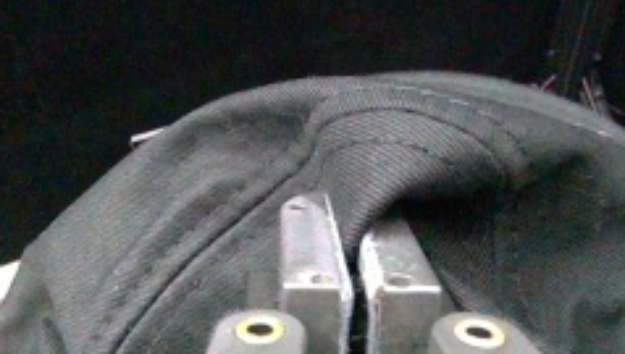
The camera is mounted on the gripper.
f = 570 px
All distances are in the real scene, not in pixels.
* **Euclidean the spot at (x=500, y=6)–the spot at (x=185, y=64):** 70.3 centimetres
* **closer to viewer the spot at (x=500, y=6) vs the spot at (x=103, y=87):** the spot at (x=103, y=87)
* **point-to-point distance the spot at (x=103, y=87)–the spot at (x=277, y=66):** 32.7 centimetres
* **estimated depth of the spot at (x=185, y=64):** 102.1 centimetres
